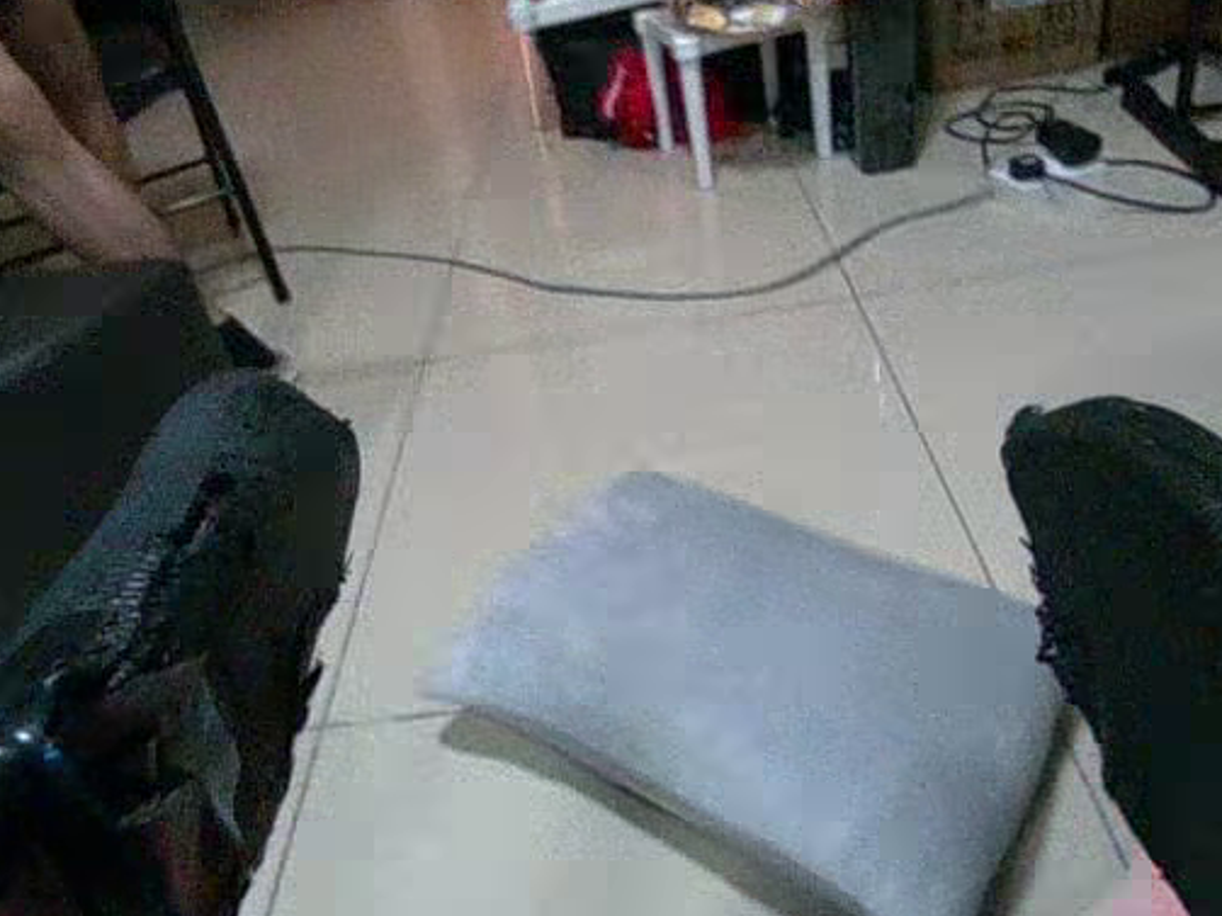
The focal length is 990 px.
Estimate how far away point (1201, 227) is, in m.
1.260
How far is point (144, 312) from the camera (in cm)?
90.9
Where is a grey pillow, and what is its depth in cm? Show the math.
Pixel: (841, 708)
Endpoints: (537, 548), (1024, 807)
Size in pixels = √((1024 − 537)² + (807 − 548)²) = 552 px
Actual size ≈ 38.5 cm
Depth = focal length × actual size / size in pixels = 990 × 38.5 / 552 = 69.0 cm
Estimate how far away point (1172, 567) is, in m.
0.075
